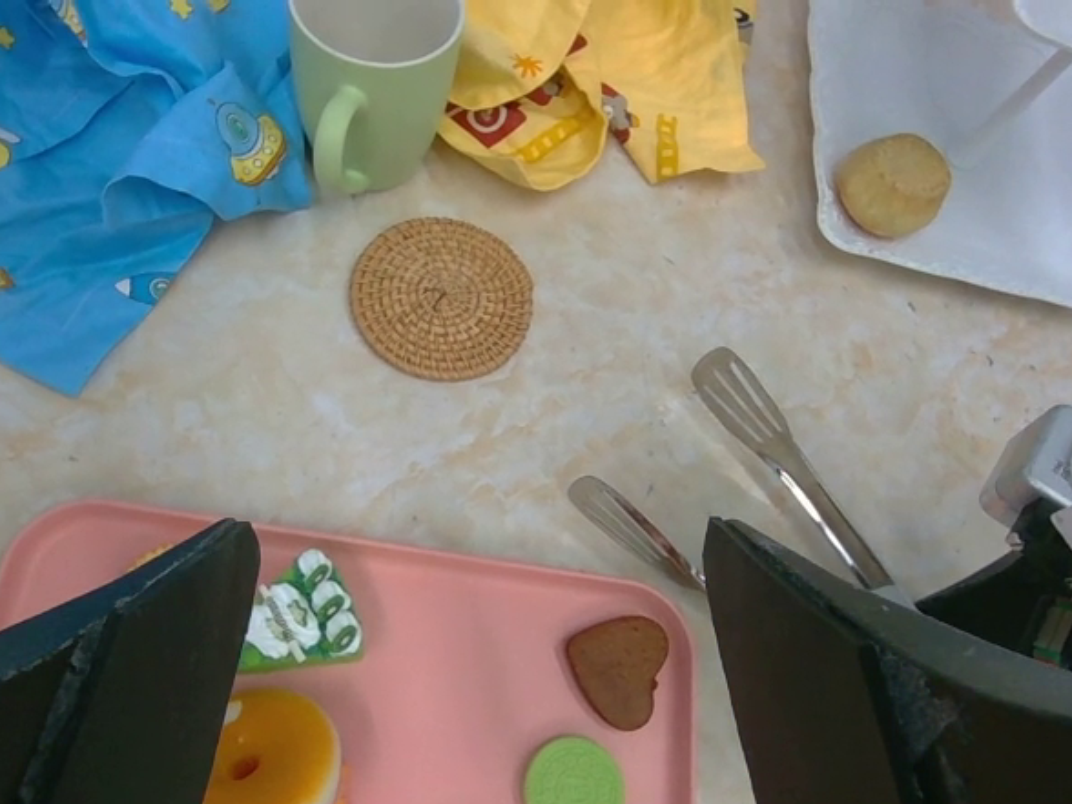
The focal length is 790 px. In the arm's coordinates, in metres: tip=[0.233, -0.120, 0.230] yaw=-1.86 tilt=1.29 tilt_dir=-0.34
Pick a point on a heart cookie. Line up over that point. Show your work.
Heart cookie: at (617, 651)
Spot straight below the gripper: (397, 677)
Gap right in the image: about 0.098 m
Gap up in the image: about 0.012 m
Image right, in the arm's axes = (cos(yaw), sin(yaw)) = (cos(-1.86), sin(-1.86)) = (-0.285, -0.958)
Image up, in the arm's axes = (-sin(yaw), cos(yaw)) = (0.958, -0.285)
Move = gap right * image right + gap up * image up = 0.098 * (-0.285, -0.958) + 0.012 * (0.958, -0.285) = (-0.016, -0.097) m
Goal = tip + move = (0.233, -0.120) + (-0.016, -0.097) = (0.217, -0.217) m
Length of the move = sqrt((-0.016)^2 + (-0.097)^2) = 0.098 m
Lined up before moving (within 0.02 m)? 0.098 >= 0.02, so no
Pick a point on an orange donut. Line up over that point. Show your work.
Orange donut: at (274, 783)
Spot straight below the gripper: (397, 677)
Gap right in the image: about -0.046 m
Gap up in the image: about -0.043 m
Image right, in the arm's axes = (cos(yaw), sin(yaw)) = (cos(-1.86), sin(-1.86)) = (-0.285, -0.958)
Image up, in the arm's axes = (-sin(yaw), cos(yaw)) = (0.958, -0.285)
Move = gap right * image right + gap up * image up = -0.046 * (-0.285, -0.958) + (-0.043) * (0.958, -0.285) = (-0.028, 0.056) m
Goal = tip + move = (0.233, -0.120) + (-0.028, 0.056) = (0.205, -0.064) m
Length of the move = sqrt((-0.028)^2 + 0.056^2) = 0.063 m
Lined up before moving (within 0.02 m)? 0.063 >= 0.02, so no
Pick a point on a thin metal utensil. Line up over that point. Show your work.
Thin metal utensil: at (735, 396)
Spot straight below the gripper: (397, 677)
Gap right in the image: about 0.180 m
Gap up in the image: about 0.153 m
Image right, in the arm's axes = (cos(yaw), sin(yaw)) = (cos(-1.86), sin(-1.86)) = (-0.285, -0.958)
Image up, in the arm's axes = (-sin(yaw), cos(yaw)) = (0.958, -0.285)
Move = gap right * image right + gap up * image up = 0.180 * (-0.285, -0.958) + 0.153 * (0.958, -0.285) = (0.095, -0.216) m
Goal = tip + move = (0.233, -0.120) + (0.095, -0.216) = (0.328, -0.336) m
Length of the move = sqrt(0.095^2 + (-0.216)^2) = 0.236 m
Lined up before moving (within 0.02 m)? 0.236 >= 0.02, so no
